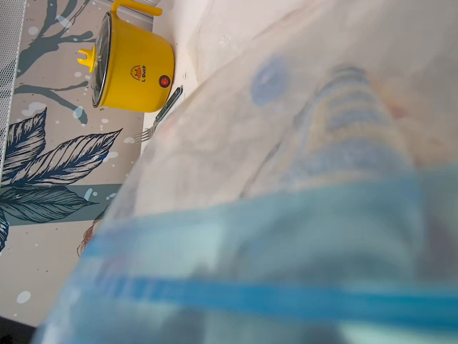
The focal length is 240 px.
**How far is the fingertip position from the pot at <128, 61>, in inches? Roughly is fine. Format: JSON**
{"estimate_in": 17}

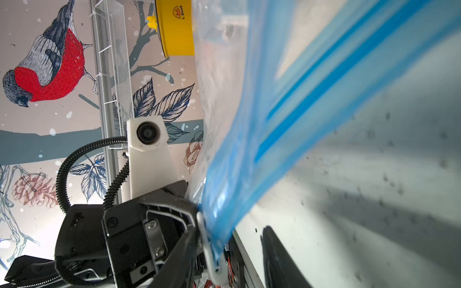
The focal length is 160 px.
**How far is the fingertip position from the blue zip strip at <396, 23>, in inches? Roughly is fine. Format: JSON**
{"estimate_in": 4}

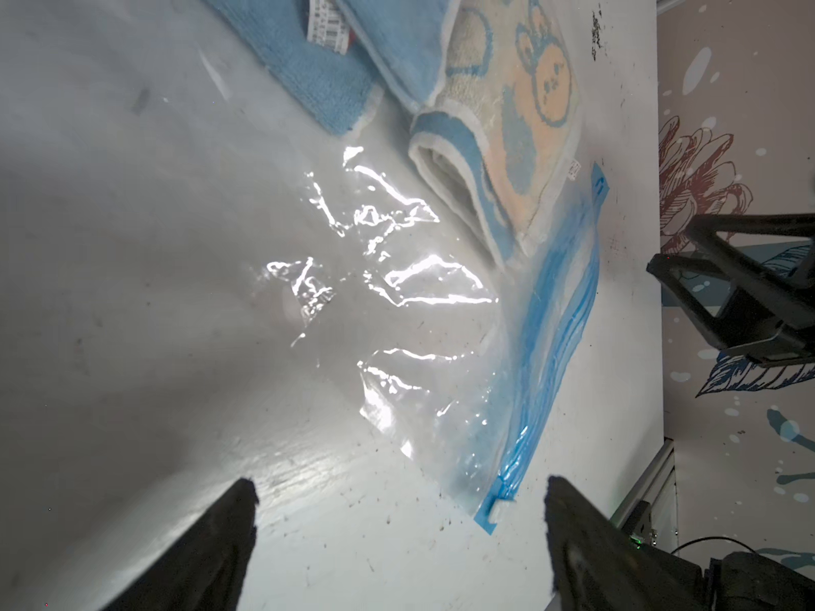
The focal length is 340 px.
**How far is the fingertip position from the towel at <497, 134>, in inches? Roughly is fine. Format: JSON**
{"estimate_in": 6}

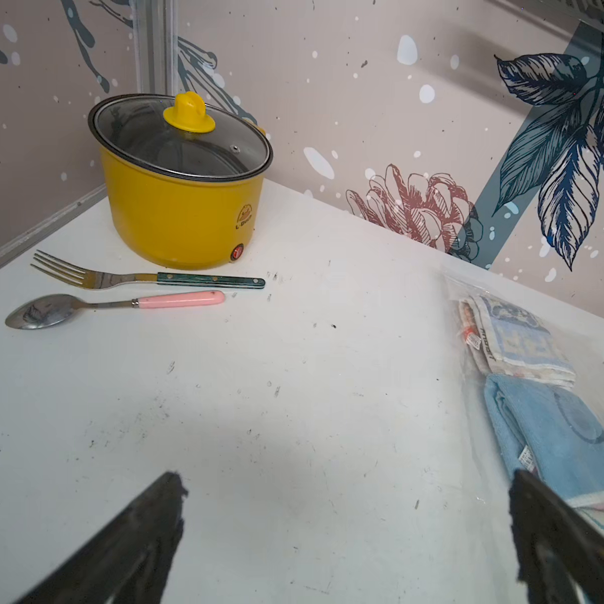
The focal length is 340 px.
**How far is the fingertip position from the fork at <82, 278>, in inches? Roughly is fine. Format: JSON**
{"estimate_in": 14}

